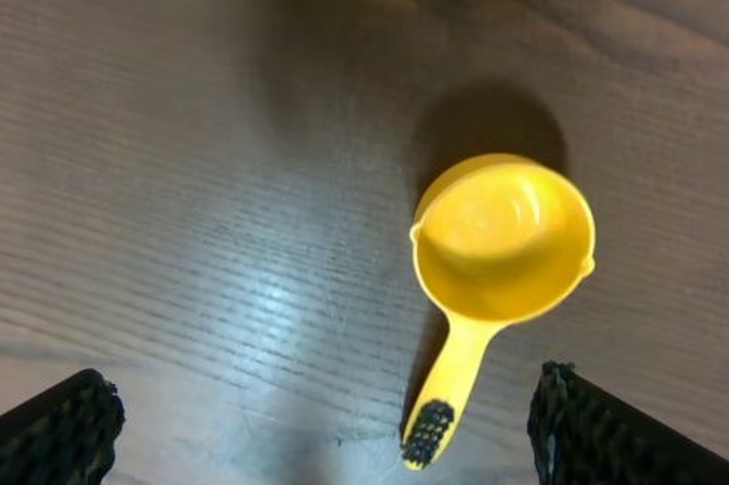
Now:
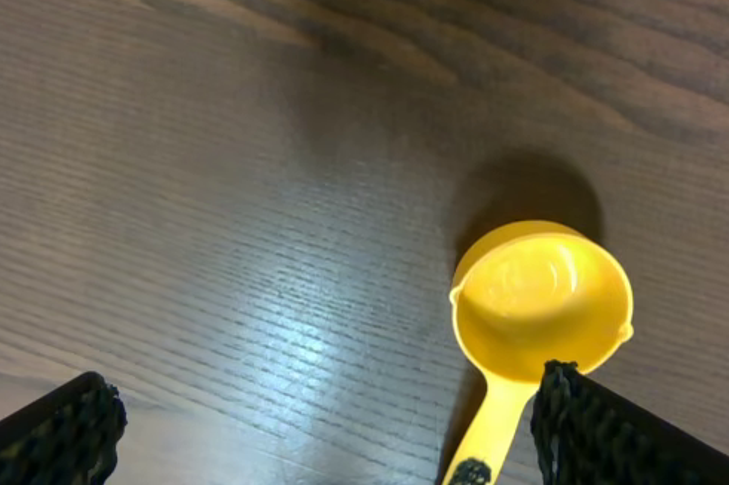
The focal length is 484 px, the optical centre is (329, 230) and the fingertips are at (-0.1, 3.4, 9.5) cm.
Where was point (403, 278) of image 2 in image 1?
[363, 220]
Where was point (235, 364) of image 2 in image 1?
[192, 315]
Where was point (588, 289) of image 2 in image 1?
[551, 226]
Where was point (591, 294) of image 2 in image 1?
[554, 231]
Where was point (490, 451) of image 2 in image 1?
[453, 392]
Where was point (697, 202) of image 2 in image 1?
[660, 135]
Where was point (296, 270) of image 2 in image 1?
[252, 215]
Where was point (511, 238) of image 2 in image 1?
[473, 174]
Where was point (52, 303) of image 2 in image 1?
out of view
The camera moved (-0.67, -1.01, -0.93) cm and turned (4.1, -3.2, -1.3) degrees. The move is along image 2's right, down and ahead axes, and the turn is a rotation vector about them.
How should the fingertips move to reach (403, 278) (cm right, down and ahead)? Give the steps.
In image 1: (363, 220)
Lens distortion: small
With the camera's turn undone = (363, 220) rotated by (-4.1, 3.2, 1.3) degrees = (390, 256)
Shift in y = 256 - 278 = -22 px
Pixels from centre = 256 - 230 = 26 px
Depth = (focal length · move down - pixels from centre · move ahead) / shift = (484 · (-1.01) - 26 · (-0.93)) / (-22) = (-488.84 - (-24.18)) / (-22) = -464.66 / (-22) = 21.1 cm
Right of the camera = (x - centre x) · depth / focal length = (403 - 329) · 21.1 / 484 = 3.2 cm
Down from the camera = (y - centre y) · depth / focal length = (278 - 230) · 21.1 / 484 = 2.1 cm
From the fingertips = (right, down, depth) - fingertips = (3.2, 2.1, 21.1) - (-0.1, 3.4, 9.5) = (3.3, -1.3, 11.6) cm
If I closed now, would that point be between the fingertips? no
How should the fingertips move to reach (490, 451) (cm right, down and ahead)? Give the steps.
In image 1: (453, 392)
Lens distortion: small, but the shift is too small to rely on once the turn is undone
Depth by eye ≈ 20.5 cm
Right of the camera ≈ 6.9 cm
Down from the camera ≈ 9.5 cm
From the fingertips = (right, down, depth) - fingertips = (6.9, 9.5, 20.5) - (-0.1, 3.4, 9.5) = (7.0, 6.1, 11.0) cm
If I closed now, would that point be between the fingertips? no
